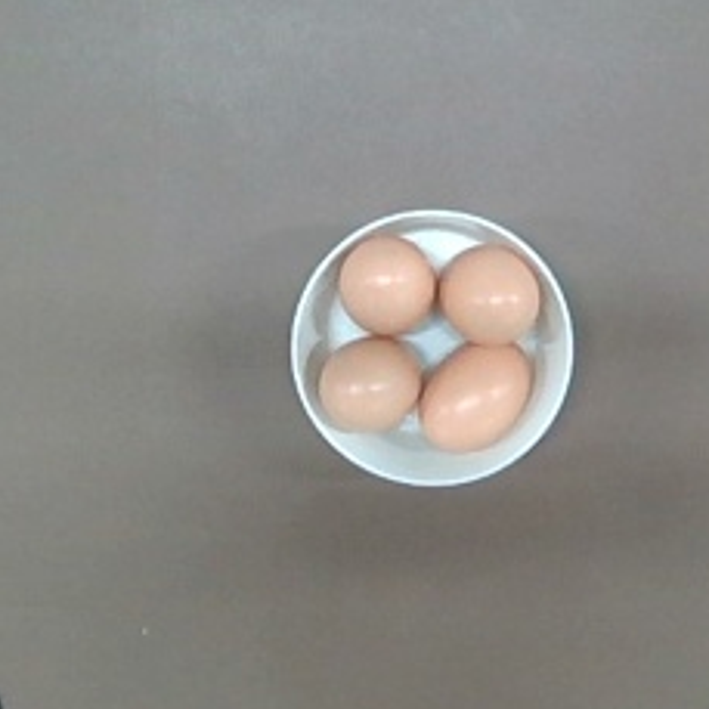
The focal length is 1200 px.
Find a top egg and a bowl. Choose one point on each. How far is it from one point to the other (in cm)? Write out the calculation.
Top egg: at (388, 274), depth ≈ 50.1 cm
Bowl: at (400, 453), depth ≈ 52.7 cm
Difference across the image ≈ 7.8 cm
Depth difference = 52.7 − 50.1 = 2.6 cm
Distance = √(difference across the image² + depth difference²) = √(7.8² + 2.6²) = 8.2 cm
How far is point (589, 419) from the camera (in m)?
0.565
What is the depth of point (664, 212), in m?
0.550
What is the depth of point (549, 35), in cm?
53.7
